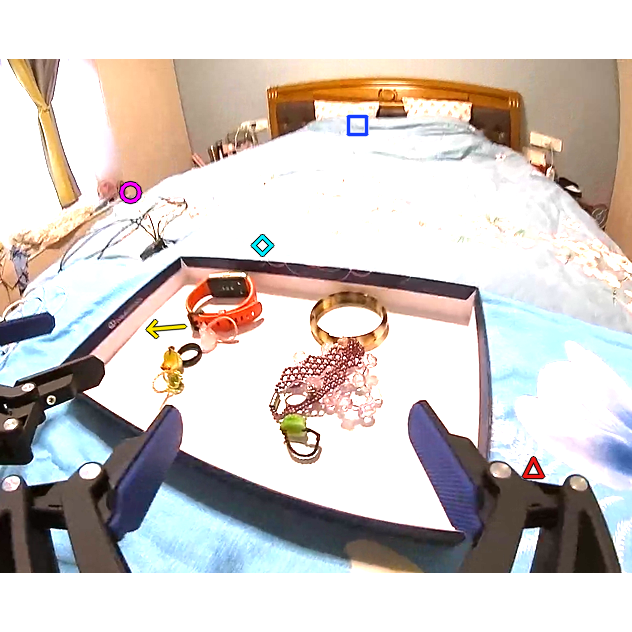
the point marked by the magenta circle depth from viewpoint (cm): 210.0
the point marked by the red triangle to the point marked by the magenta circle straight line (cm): 279.5
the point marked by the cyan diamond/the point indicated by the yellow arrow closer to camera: point indicated by the yellow arrow
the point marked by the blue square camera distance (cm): 160.0
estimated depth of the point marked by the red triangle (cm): 13.7
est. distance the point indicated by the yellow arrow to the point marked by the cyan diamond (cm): 28.4
